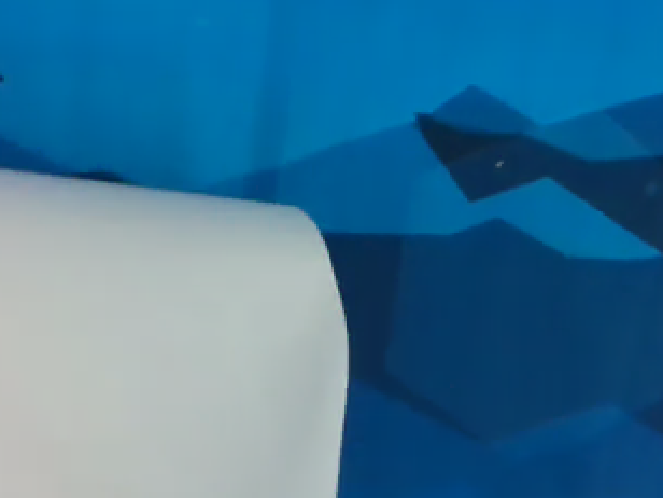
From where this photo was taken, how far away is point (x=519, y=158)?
18.7 inches
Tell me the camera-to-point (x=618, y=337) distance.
20.5 inches
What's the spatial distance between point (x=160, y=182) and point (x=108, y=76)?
2.0 inches
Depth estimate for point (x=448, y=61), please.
17.8 inches
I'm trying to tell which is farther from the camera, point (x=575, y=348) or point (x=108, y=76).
point (x=575, y=348)
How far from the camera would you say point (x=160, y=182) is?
17.4 inches
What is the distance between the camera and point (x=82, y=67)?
16.5 inches
